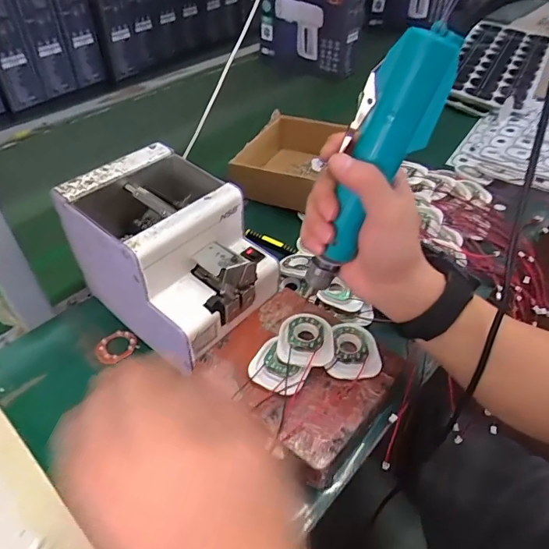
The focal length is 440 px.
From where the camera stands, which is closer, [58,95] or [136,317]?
[136,317]

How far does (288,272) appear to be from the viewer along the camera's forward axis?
500 mm

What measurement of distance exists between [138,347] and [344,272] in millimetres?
232

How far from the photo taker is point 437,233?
544 millimetres

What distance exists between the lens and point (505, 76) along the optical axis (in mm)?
926

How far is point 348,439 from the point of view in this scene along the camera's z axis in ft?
1.107

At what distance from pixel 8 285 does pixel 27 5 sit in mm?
590

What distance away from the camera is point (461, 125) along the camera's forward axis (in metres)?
0.819

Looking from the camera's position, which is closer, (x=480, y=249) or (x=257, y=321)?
(x=257, y=321)

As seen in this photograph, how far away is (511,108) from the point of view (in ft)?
2.716

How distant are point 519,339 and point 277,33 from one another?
0.912 metres

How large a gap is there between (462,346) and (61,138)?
77.0 cm

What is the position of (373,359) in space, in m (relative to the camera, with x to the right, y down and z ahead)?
(0.088, 0.075, 0.384)

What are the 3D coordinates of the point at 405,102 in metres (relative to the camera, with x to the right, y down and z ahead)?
(0.081, -0.107, 0.270)

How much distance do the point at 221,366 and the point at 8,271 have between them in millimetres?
211

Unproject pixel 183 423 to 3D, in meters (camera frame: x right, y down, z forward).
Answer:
(-0.050, 0.082, 0.239)

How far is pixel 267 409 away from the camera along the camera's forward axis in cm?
35.5

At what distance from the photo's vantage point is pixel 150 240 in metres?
0.352

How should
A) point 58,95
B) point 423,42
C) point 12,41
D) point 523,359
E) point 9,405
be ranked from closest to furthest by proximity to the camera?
point 423,42 → point 523,359 → point 9,405 → point 12,41 → point 58,95

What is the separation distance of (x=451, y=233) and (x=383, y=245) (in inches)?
11.60

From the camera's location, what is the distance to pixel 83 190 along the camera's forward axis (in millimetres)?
393

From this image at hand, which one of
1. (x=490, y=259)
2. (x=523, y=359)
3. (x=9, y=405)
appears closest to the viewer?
(x=523, y=359)

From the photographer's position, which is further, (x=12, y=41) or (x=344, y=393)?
(x=12, y=41)
